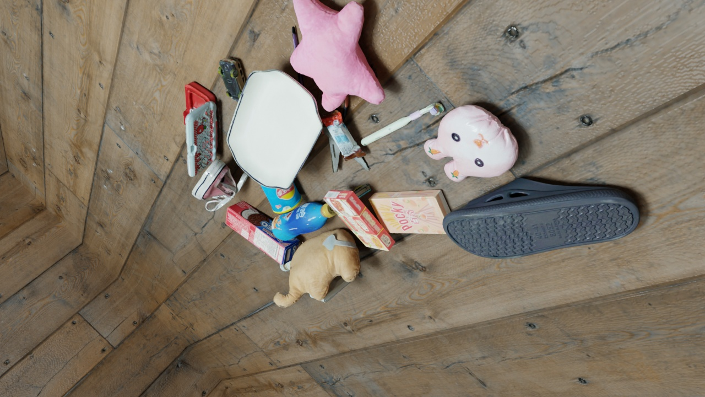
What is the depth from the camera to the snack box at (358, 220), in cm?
99.0
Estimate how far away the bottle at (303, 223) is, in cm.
112.7
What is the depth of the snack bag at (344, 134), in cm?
89.5
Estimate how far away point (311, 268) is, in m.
1.082
